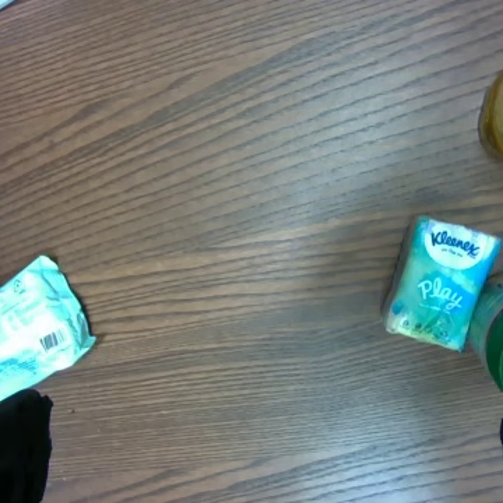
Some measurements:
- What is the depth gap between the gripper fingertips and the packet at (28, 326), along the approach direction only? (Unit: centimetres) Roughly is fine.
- Roughly 21 centimetres
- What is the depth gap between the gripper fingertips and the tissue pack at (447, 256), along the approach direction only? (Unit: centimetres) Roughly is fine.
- Roughly 17 centimetres
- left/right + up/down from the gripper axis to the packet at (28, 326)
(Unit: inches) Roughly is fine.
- 8 inches to the left and 5 inches down
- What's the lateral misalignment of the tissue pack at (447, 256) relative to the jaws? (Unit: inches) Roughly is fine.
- 4 inches to the right
